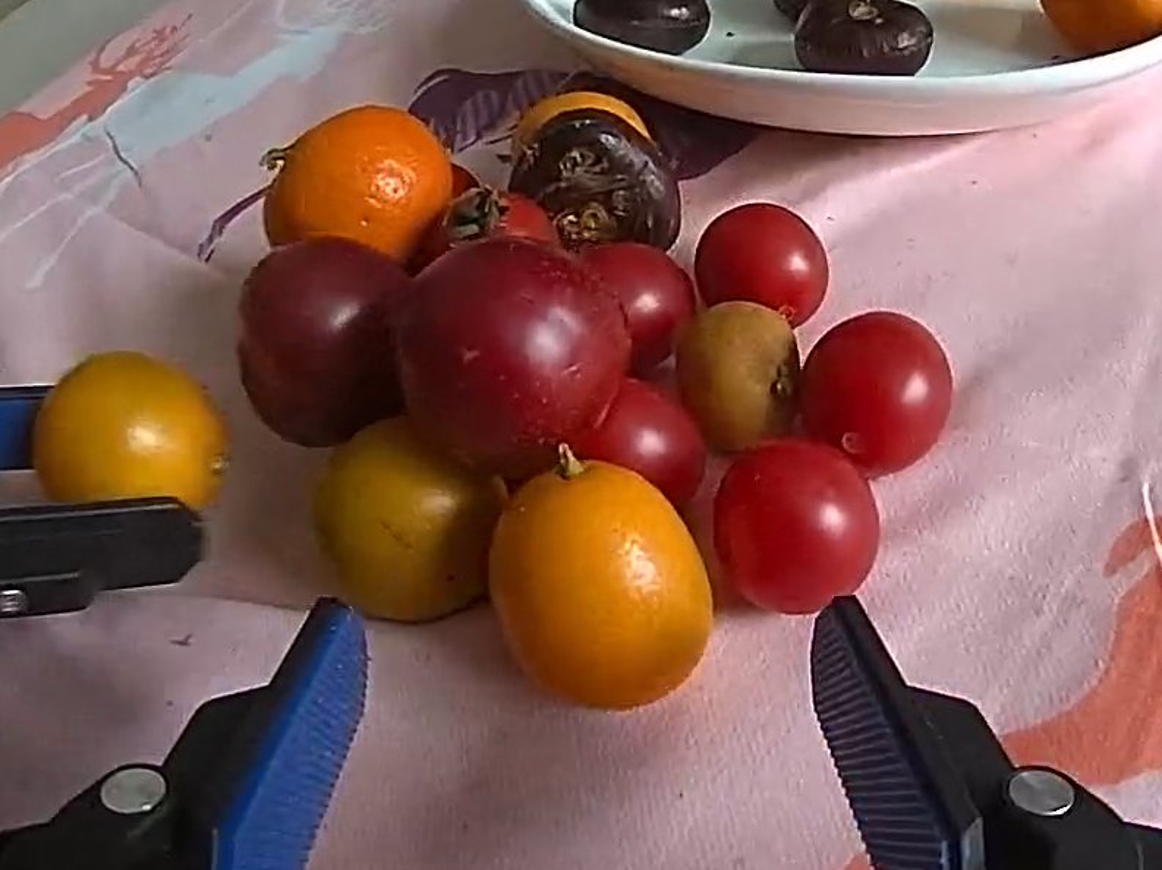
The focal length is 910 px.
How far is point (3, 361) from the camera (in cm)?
26.4
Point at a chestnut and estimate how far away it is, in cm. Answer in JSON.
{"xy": [843, 32], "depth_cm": 24.1}
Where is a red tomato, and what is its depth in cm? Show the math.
Location: (875, 383)
Edge pixels: (813, 348), (943, 427)
Apparent size = sqrt((943 - 813)**2 + (427 - 348)**2) = 152 px
Physical size ~ 2.8 cm
Distance = focal length * physical size / apparent size = 910 * 2.8 / 152 = 16.8 cm
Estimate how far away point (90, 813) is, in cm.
6.8
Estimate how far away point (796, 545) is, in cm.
13.8
